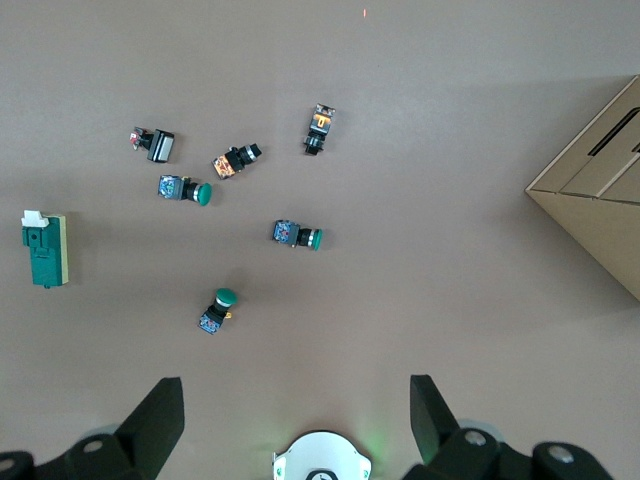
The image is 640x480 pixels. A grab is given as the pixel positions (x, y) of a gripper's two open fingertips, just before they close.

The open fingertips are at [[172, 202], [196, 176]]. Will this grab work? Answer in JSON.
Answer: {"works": true}

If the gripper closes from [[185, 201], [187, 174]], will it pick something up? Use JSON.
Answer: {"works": true}

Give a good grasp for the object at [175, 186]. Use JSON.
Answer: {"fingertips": [[186, 204], [190, 172]]}

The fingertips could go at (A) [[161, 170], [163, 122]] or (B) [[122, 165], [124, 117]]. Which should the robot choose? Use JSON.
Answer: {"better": "A", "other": "misses"}

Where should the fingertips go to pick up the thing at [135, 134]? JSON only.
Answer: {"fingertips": [[147, 162], [159, 122]]}

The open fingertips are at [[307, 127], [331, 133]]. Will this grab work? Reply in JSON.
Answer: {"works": true}

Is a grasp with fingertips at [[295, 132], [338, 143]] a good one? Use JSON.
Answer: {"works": true}

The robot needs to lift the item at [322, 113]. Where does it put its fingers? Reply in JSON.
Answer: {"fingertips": [[304, 126], [333, 137]]}

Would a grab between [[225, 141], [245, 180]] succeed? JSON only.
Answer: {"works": true}

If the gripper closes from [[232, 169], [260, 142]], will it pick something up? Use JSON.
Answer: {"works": false, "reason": "finger_hits_object"}

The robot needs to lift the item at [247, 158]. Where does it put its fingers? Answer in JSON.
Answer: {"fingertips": [[229, 143], [248, 172]]}

